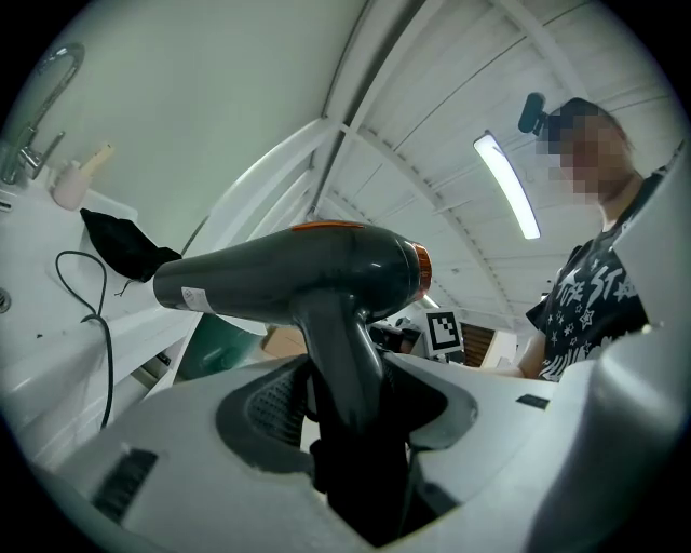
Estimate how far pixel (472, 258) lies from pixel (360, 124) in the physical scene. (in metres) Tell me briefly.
Approximately 2.45 m.
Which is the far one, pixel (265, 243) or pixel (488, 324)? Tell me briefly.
Farther: pixel (488, 324)
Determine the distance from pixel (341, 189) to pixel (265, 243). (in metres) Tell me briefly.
About 3.28 m apart.
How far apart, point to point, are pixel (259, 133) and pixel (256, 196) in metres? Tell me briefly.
Best guess: 0.51 m.
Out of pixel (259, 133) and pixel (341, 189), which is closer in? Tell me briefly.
Pixel (259, 133) is closer to the camera.
